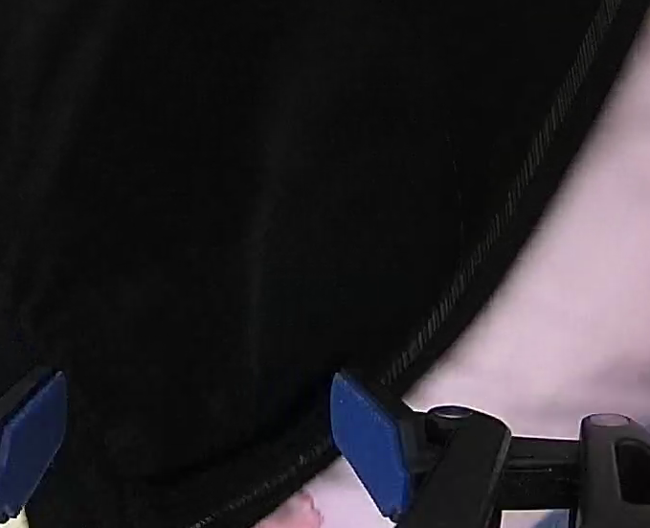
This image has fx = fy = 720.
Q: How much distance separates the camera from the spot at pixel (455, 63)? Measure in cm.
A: about 24.3 centimetres
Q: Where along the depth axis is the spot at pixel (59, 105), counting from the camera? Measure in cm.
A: about 29.7 centimetres
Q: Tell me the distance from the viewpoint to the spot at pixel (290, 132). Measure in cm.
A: about 25.5 centimetres
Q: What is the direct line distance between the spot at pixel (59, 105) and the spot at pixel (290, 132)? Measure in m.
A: about 0.115 metres
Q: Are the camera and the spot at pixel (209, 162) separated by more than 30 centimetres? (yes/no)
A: no
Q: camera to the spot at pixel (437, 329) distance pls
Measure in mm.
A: about 223 millimetres
